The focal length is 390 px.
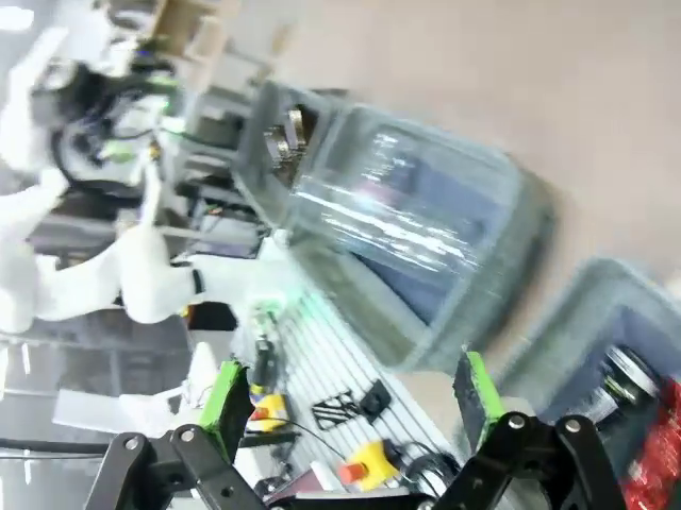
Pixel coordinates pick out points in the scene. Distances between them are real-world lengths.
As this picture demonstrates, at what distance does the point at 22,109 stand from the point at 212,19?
1860mm

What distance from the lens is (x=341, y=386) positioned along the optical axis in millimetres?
771

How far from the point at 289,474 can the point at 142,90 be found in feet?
2.916

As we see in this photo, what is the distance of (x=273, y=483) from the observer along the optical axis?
80.3 centimetres

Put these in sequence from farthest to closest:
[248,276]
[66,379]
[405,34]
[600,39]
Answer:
[66,379] > [248,276] > [405,34] > [600,39]

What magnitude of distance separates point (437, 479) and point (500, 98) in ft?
1.822

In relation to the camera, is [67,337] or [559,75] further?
[67,337]

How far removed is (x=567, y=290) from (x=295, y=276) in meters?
0.736

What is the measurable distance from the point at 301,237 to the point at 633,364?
17.00 inches

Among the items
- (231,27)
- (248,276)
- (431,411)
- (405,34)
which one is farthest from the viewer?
(231,27)

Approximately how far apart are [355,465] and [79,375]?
11.486 feet

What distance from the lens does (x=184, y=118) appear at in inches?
80.16

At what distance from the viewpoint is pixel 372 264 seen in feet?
1.730

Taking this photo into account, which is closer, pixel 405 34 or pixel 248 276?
pixel 405 34

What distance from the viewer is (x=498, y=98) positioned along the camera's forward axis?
0.399 meters

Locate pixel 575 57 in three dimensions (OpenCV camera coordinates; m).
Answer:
(0.252, -0.222, 0.321)

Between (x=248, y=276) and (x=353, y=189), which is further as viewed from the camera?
(x=248, y=276)

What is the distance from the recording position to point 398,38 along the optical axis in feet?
1.764

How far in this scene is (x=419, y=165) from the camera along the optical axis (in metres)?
0.475

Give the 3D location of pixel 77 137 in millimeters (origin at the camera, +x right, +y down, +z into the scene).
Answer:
(-333, -158, 390)

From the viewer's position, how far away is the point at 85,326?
3.323 m

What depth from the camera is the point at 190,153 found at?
6.924ft

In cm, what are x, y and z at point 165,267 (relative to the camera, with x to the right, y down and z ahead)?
(-39.9, 0.9, 81.8)
